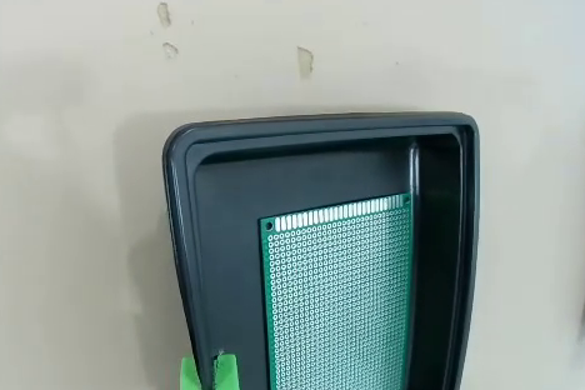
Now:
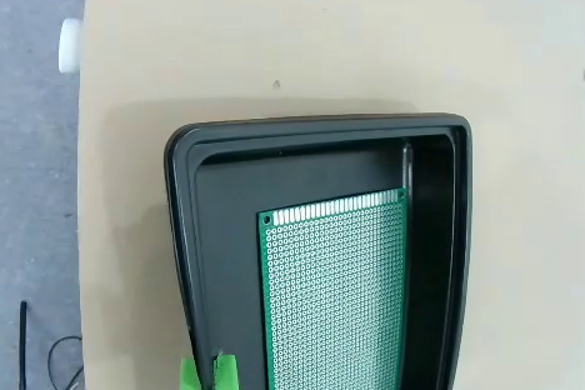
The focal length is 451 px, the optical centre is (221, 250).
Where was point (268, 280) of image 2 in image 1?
moved
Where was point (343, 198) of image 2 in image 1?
moved
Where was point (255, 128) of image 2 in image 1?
moved
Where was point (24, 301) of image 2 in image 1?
out of view
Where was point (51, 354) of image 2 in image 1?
out of view
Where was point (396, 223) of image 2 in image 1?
moved
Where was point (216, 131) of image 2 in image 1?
moved
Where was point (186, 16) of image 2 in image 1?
out of view
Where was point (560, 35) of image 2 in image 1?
out of view
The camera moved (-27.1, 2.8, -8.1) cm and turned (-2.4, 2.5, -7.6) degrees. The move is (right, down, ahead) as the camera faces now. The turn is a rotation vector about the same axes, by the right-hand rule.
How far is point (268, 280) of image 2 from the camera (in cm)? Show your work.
Match in image 1: it moved, so can't triangulate
Estimated depth ≈ 16.6 cm
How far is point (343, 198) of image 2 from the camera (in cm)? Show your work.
Match in image 1: it moved, so can't triangulate
Estimated depth ≈ 17.1 cm
